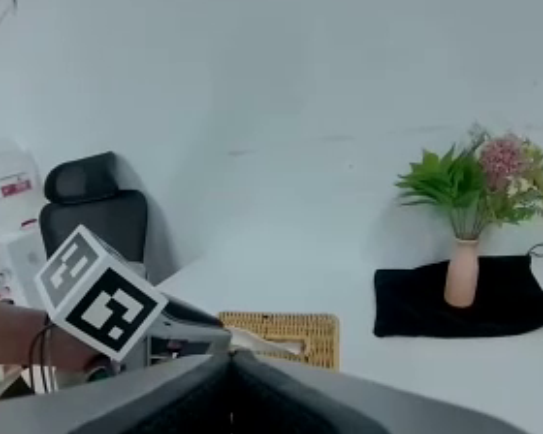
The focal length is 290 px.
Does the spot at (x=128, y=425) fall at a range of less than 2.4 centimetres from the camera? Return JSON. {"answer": false}
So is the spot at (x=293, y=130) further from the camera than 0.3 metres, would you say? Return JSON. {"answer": true}
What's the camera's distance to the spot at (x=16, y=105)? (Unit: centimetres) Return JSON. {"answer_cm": 120.5}
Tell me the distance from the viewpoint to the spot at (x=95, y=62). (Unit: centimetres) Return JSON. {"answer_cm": 85.6}
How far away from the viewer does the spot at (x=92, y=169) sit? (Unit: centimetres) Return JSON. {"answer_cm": 92.0}
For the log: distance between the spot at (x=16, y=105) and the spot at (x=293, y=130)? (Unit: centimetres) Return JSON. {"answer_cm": 160.9}
